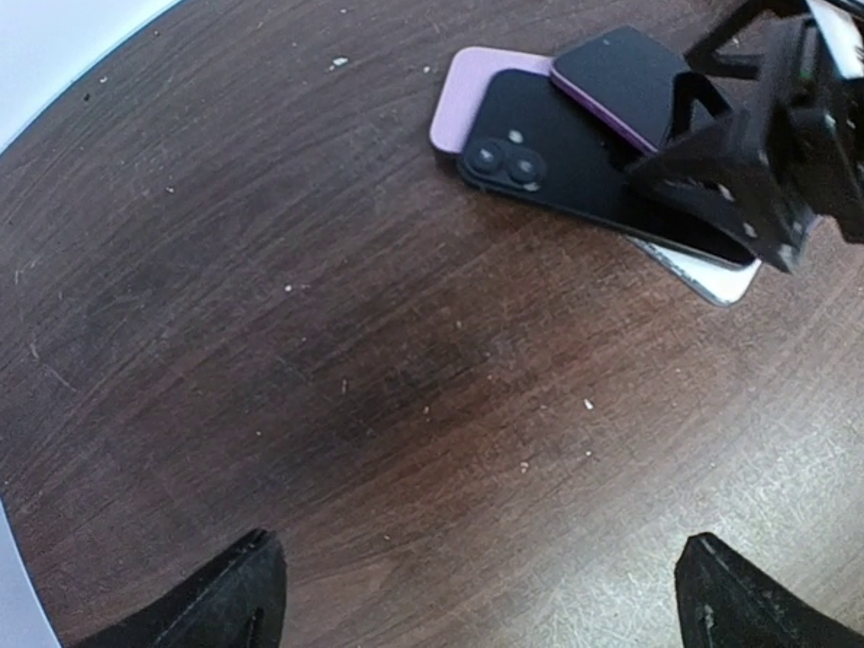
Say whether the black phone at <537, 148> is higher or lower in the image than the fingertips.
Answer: higher
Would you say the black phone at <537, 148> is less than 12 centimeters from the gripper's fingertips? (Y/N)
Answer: N
